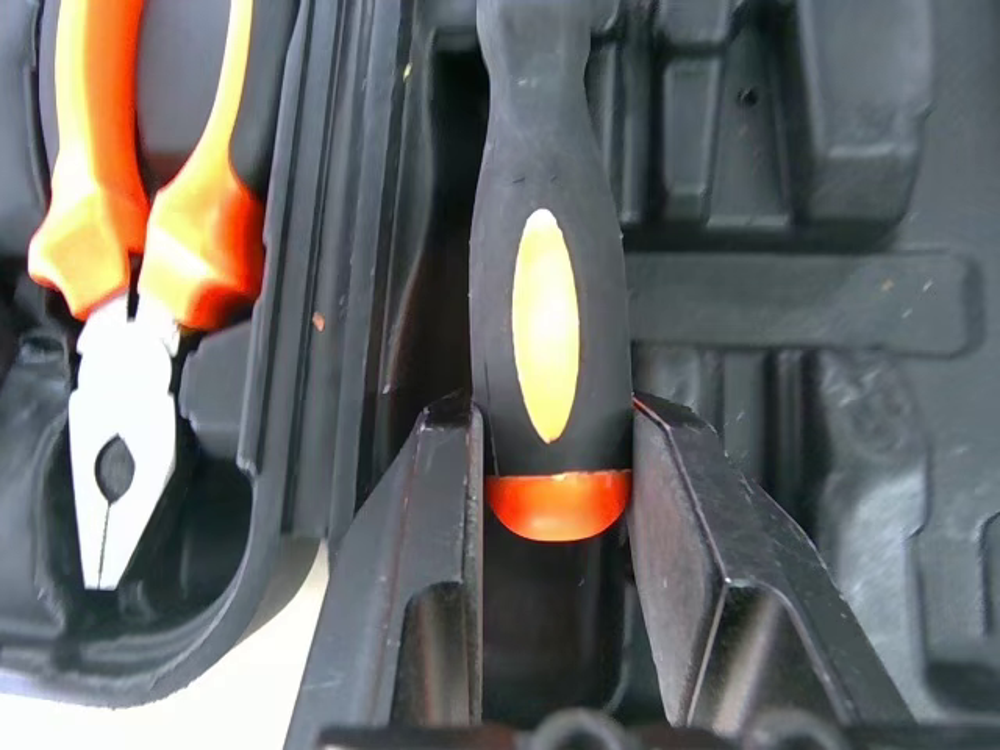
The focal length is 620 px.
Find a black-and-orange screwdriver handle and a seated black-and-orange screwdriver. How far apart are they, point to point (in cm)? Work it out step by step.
Black-and-orange screwdriver handle: pixel (547, 261), depth ≈ 8.4 cm
Seated black-and-orange screwdriver: pixel (199, 241), depth ≈ 10.1 cm
Gap across the image ≈ 5.7 cm
Depth gap = 10.1 - 8.4 = 1.7 cm
Distance = √(gap across the image² + depth gap²) = √(5.7² + 1.7²) = 5.9 cm
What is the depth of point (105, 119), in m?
0.114
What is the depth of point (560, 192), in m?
0.085
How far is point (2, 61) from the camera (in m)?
0.118
